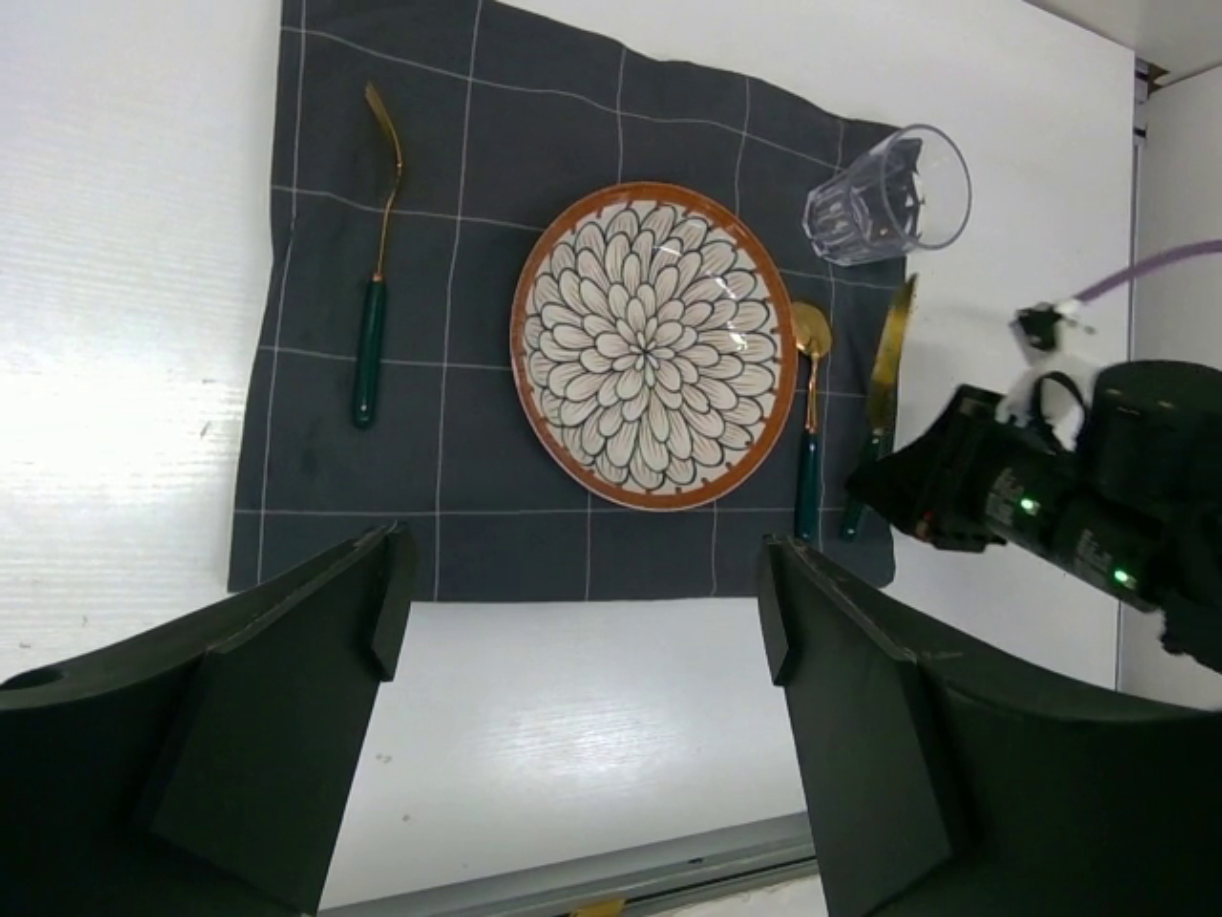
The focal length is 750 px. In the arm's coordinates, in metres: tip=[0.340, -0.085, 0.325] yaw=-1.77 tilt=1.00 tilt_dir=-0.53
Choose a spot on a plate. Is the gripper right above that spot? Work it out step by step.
Plate: at (652, 329)
Spot straight below the gripper: (360, 510)
Offset right in the picture ≈ 0.183 m
Offset up in the picture ≈ 0.120 m
Picture right, in the arm's axes = (cos(yaw), sin(yaw)) = (cos(-1.77), sin(-1.77)) = (-0.198, -0.980)
Picture up, in the arm's axes = (-sin(yaw), cos(yaw)) = (0.980, -0.198)
Move = offset right × picture right + offset up × picture up = 0.183 × (-0.198, -0.980) + 0.120 × (0.980, -0.198) = (0.081, -0.203) m
Goal = tip + move = (0.340, -0.085) + (0.081, -0.203) = (0.421, -0.288) m
Length of the move = √(0.081² + (-0.203)²) = 0.219 m
Lined up (within 0.02 m)? 0.219 ≥ 0.02, so no
